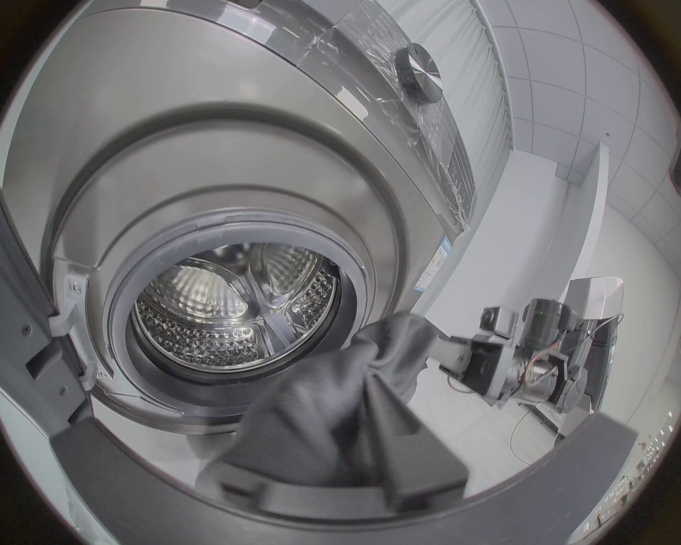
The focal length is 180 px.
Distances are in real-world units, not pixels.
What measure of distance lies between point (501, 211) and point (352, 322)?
2.723 metres

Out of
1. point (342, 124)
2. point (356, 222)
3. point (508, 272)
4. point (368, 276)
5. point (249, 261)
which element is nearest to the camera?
point (342, 124)

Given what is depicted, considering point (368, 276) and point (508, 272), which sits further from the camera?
point (508, 272)

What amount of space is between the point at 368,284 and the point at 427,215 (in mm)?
120

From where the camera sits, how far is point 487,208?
1940mm

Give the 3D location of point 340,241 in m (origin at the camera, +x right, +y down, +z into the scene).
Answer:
(0.000, -0.029, 0.176)

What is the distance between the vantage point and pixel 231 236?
11.5cm

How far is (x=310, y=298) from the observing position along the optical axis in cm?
55.6

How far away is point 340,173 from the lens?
14.2 cm

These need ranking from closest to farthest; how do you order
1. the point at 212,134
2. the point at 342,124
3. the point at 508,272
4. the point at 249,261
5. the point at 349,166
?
the point at 212,134 < the point at 342,124 < the point at 349,166 < the point at 249,261 < the point at 508,272

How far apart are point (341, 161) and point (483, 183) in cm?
221.4

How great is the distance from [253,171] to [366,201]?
0.347 feet

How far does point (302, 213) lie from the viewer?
144 millimetres

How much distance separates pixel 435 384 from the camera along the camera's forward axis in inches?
45.85

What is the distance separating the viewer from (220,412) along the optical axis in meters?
0.210

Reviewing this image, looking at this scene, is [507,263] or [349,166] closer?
[349,166]

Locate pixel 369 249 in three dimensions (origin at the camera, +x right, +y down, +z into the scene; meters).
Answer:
(0.034, -0.026, 0.213)

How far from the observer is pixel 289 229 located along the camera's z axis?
0.452ft

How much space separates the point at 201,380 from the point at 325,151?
365 millimetres

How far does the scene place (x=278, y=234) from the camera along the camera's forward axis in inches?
5.30

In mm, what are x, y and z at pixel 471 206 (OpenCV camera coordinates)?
(244, -122, 287)

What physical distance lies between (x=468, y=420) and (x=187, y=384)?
158.4cm
